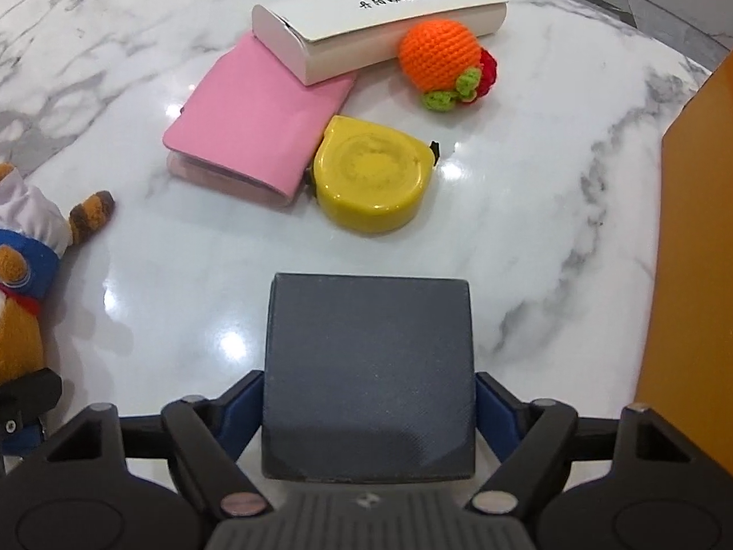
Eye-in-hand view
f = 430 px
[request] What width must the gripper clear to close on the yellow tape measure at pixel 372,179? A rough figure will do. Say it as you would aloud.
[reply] Two inches.
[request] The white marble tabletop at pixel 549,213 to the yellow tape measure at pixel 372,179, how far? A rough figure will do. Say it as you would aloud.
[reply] Four inches.
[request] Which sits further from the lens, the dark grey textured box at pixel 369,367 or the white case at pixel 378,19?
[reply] The white case.
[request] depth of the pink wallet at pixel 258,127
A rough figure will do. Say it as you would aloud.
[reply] Seven inches.
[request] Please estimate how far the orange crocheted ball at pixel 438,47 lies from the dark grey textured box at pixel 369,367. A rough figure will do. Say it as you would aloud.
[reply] Six inches.
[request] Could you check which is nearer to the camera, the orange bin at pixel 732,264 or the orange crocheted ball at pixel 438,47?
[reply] The orange bin.
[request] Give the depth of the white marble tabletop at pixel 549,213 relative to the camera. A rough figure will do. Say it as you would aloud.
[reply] Eight inches.
